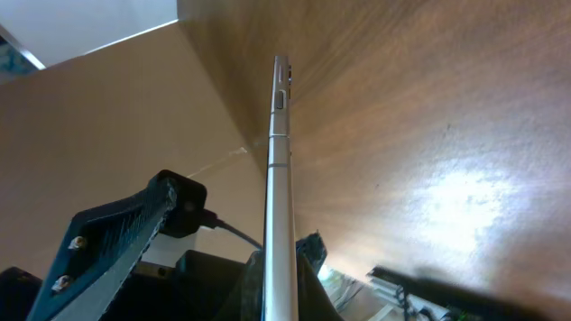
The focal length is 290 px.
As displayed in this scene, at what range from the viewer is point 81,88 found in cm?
74.8

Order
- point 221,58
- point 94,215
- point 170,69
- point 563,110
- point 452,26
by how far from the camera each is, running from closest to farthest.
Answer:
point 94,215, point 563,110, point 452,26, point 221,58, point 170,69

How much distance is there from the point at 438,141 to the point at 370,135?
0.305 ft

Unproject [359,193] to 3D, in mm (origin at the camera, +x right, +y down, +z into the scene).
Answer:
(114, 51, 451)

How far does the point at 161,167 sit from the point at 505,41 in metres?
0.764

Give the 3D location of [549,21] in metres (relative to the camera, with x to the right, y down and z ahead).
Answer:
(0.156, -0.082, 0.172)

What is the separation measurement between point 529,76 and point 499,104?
2.8 centimetres

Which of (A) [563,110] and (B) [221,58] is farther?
(B) [221,58]

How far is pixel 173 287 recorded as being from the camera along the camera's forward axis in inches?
7.34

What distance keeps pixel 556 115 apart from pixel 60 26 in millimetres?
854

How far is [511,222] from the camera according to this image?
0.257 meters

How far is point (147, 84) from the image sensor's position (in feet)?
2.602

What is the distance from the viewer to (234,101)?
75.3 cm

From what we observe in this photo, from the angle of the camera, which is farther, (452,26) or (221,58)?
(221,58)

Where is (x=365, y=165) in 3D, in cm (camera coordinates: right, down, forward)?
(11.0, 0.7, 40.1)

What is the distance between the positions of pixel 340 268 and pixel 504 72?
573mm

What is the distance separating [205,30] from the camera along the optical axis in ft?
2.226

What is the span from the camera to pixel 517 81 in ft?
0.659

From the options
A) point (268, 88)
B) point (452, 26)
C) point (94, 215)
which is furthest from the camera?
point (268, 88)

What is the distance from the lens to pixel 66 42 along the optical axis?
0.695 m

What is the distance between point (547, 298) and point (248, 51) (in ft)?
1.725

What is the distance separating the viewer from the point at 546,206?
0.225 meters
